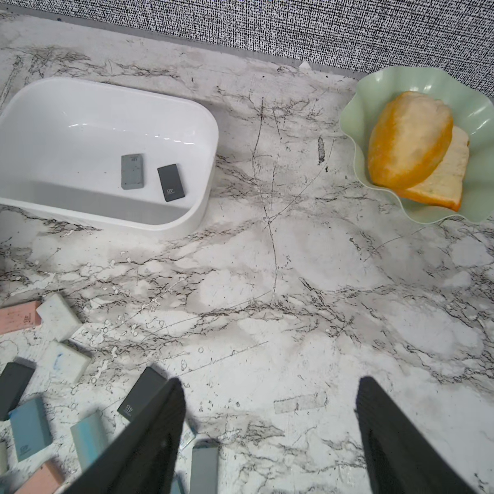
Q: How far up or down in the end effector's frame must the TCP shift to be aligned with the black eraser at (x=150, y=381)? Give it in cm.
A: 16.5 down
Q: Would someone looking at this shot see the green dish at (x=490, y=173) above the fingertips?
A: Yes
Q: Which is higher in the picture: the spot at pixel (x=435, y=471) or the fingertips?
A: The fingertips
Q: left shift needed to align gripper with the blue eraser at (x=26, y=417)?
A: Yes
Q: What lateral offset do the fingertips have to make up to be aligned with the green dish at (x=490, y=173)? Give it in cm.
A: 27.8 right
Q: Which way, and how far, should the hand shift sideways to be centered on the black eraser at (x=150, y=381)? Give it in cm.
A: 13.0 left
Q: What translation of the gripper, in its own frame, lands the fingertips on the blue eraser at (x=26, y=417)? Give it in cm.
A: 24.1 left; 17.7 down; 10.4 forward
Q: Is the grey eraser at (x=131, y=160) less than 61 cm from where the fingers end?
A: Yes
